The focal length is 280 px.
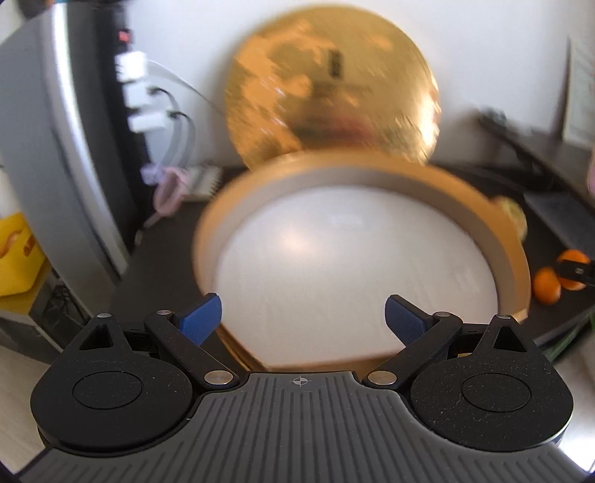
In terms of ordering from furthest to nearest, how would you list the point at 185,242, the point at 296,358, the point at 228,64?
the point at 228,64
the point at 185,242
the point at 296,358

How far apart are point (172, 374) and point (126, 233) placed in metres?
0.48

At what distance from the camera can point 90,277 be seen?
433 mm

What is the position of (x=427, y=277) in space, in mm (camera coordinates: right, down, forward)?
(147, 50, 307)

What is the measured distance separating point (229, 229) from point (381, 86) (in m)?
0.33

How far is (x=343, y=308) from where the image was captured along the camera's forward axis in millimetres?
279

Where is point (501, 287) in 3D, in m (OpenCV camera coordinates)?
(0.240, 0.063, 0.272)

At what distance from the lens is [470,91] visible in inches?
18.94

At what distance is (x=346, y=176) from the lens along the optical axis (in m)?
0.44

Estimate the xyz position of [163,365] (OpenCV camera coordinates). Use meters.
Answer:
(-0.037, 0.035, 0.061)

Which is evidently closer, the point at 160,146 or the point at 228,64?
the point at 228,64

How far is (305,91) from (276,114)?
60 millimetres

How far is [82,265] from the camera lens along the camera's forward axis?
16.16 inches

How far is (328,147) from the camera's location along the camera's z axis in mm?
436

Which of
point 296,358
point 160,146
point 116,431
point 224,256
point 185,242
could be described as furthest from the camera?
point 160,146

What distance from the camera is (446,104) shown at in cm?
50.4

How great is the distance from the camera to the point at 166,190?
17.59 inches

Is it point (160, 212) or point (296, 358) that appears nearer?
point (296, 358)

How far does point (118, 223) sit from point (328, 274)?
14.68 inches

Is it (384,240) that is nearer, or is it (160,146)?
(384,240)

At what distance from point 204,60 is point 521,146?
616 mm

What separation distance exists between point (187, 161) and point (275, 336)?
443mm

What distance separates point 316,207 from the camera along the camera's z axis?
1.344 feet
